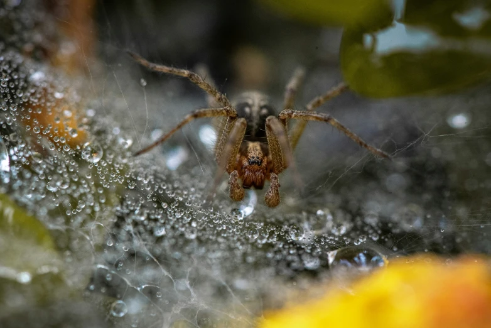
What's the distance to the brown spider seen at (254, 132) from the camera position? Roughly is fine. 6 cm
Has the spot at (264, 234) got more than 3.3 cm of space between it and the camera? yes
Depth estimate for the spot at (383, 198), please. Roughly is fine. 6 cm
How far does the camera sit from the water droplet on web seen at (356, 258)? Roughly is fine. 4 cm
How far off is the spot at (450, 232) from whoever took this picture? Roughly is fine. 5 cm
Report the depth value at the spot at (426, 25). Roughly is fine. 4 cm
